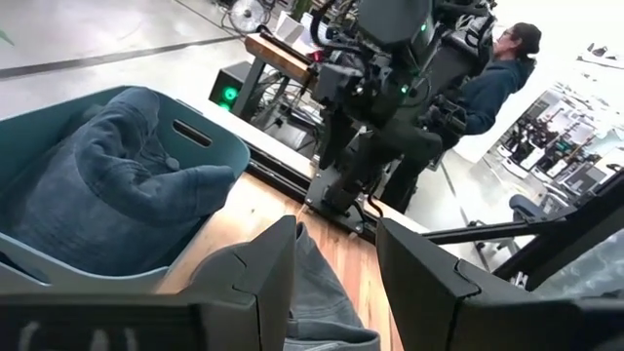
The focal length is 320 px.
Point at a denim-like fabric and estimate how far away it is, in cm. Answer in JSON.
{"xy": [102, 205], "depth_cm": 27.0}
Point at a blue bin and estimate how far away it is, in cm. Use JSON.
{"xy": [29, 131], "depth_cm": 28.9}
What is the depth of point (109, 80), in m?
2.111
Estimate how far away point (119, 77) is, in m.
2.192
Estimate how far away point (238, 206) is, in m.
0.518
